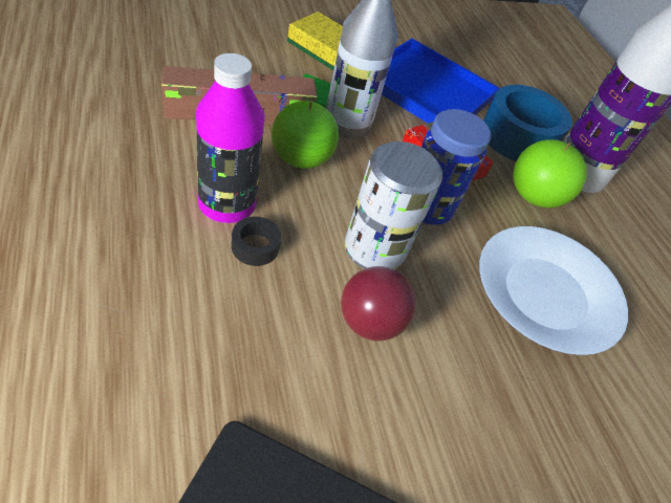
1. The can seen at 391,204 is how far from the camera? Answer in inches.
18.4 inches.
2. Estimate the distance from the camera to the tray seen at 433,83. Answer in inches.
30.6 inches.
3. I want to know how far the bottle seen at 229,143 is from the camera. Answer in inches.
18.5 inches.
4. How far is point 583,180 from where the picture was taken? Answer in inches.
24.2 inches.
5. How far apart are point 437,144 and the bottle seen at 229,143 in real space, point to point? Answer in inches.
8.0 inches.
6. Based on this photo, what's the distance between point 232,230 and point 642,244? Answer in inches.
19.0 inches.
